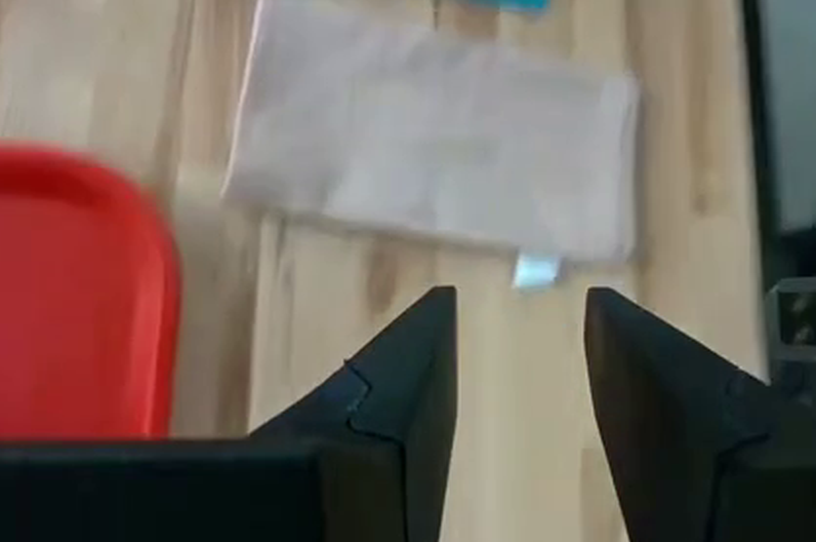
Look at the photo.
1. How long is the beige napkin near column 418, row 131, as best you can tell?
About 24.1 cm, I think.
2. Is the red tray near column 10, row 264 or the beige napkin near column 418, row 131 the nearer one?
The red tray sits closer.
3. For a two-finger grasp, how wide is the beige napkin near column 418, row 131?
12.2 cm, roughly.
